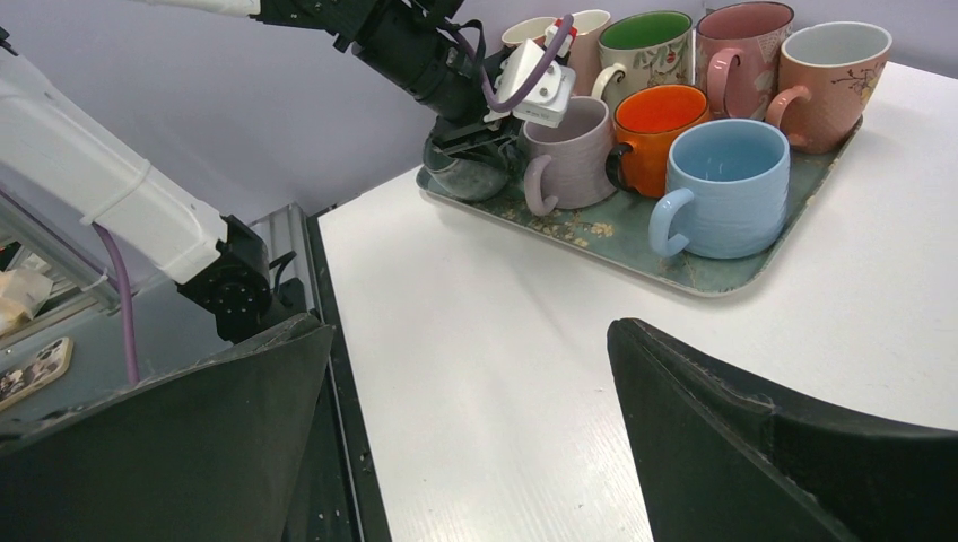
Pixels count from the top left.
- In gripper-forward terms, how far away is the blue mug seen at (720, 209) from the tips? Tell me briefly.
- 8.2 in.
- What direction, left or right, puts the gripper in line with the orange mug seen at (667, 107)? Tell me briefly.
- Right, that's it.
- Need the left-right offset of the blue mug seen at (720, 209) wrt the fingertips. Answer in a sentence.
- It comes to 7.9 in right.
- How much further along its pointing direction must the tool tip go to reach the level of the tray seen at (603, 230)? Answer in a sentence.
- I'd say 10.7 in.
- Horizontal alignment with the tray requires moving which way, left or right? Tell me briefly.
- Right, I think.
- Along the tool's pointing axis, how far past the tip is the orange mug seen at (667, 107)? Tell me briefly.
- About 14.2 in along the axis.
